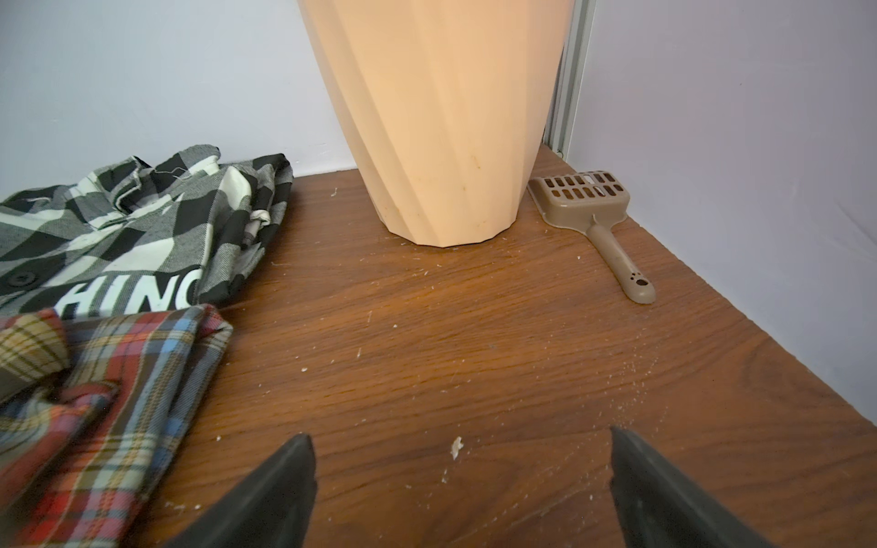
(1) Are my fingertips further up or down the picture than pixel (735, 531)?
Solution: up
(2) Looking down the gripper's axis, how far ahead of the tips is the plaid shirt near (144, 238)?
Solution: 19.7 cm
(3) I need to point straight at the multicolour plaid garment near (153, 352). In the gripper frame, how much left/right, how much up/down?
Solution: 17.8 cm left; 3.8 cm down
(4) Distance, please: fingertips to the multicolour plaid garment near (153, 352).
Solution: 20.0 cm
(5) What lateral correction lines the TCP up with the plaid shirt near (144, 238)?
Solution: 27.1 cm left
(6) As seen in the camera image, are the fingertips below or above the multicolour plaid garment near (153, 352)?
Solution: below
